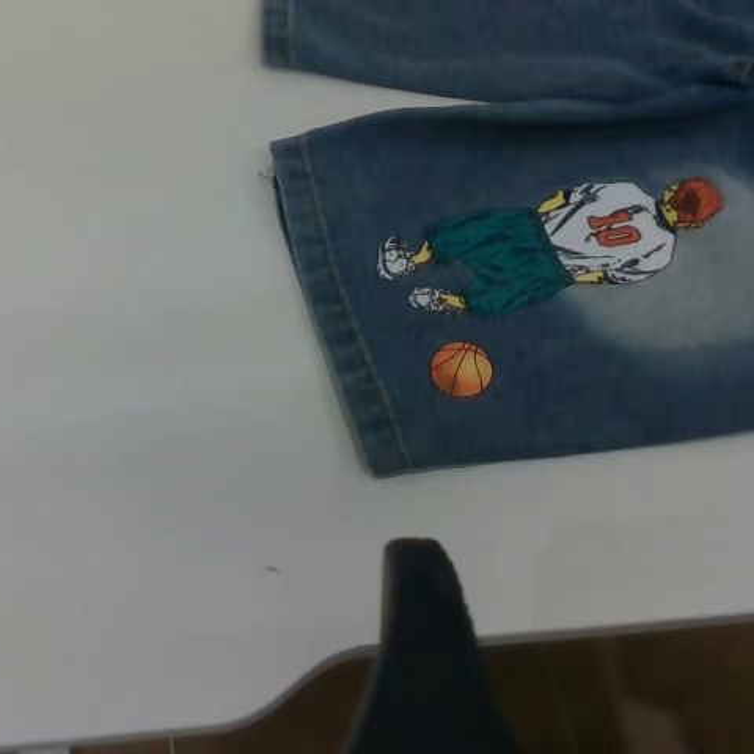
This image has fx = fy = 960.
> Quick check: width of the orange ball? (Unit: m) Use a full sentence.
Side to side, the width of the orange ball is about 0.025 metres.
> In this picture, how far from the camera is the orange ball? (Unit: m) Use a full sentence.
From where the picture was taken, the orange ball is about 0.394 metres away.
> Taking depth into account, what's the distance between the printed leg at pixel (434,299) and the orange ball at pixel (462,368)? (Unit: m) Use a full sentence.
The orange ball at pixel (462,368) lies at a distance from the printed leg at pixel (434,299) of about 0.036 metres.
